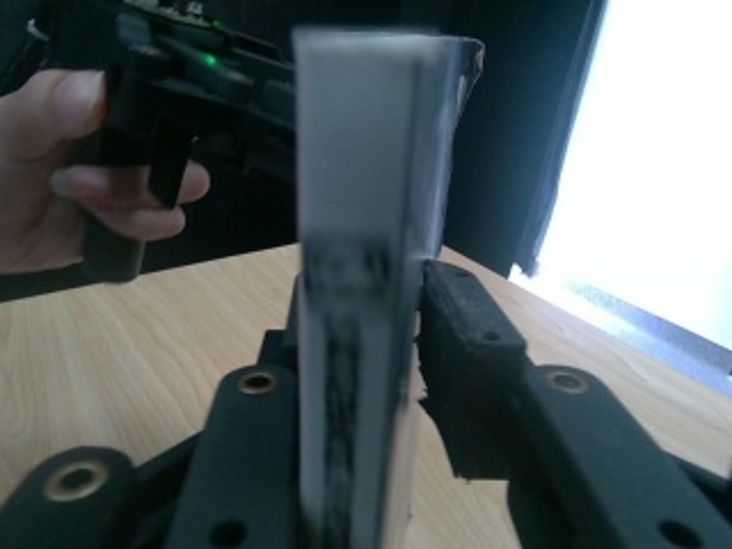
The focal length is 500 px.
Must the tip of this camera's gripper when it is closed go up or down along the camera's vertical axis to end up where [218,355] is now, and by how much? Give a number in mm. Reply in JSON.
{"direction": "down", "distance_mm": 62}

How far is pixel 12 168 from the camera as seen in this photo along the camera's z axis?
0.187m

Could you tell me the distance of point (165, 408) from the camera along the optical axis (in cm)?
35.1

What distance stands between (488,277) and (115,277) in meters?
0.462

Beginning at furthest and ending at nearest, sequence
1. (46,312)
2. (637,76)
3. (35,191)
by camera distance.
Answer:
(637,76), (46,312), (35,191)

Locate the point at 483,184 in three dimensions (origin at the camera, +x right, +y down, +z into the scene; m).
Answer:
(0.356, -0.275, 1.532)

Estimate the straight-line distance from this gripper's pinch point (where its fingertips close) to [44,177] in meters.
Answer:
0.163

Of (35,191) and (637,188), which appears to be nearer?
(35,191)

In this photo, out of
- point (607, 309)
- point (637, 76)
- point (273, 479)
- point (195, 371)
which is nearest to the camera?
point (273, 479)

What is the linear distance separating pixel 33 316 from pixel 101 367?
0.355 feet

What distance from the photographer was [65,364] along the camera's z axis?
379 millimetres

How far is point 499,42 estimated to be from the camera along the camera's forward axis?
1388 millimetres

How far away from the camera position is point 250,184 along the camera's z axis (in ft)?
4.335

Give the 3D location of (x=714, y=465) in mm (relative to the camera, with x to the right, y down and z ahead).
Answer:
(249, 137, 366)

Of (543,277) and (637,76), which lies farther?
(543,277)

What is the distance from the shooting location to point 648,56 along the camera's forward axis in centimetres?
156.2

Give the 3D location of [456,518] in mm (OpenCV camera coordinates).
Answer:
(54, 146, 301)

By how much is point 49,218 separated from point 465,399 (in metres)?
0.211

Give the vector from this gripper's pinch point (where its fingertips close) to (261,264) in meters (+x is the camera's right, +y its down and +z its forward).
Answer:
(-0.124, -0.018, 0.458)

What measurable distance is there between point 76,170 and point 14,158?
25 millimetres

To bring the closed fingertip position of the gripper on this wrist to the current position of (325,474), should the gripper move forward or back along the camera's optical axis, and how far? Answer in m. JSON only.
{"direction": "back", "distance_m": 0.056}

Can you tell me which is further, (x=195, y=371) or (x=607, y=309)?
(x=607, y=309)

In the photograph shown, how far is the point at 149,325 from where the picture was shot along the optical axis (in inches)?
17.23

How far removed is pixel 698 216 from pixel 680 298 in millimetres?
266

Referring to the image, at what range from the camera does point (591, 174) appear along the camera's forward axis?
1.760m

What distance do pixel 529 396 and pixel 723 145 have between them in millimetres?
1759

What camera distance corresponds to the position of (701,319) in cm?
159.5
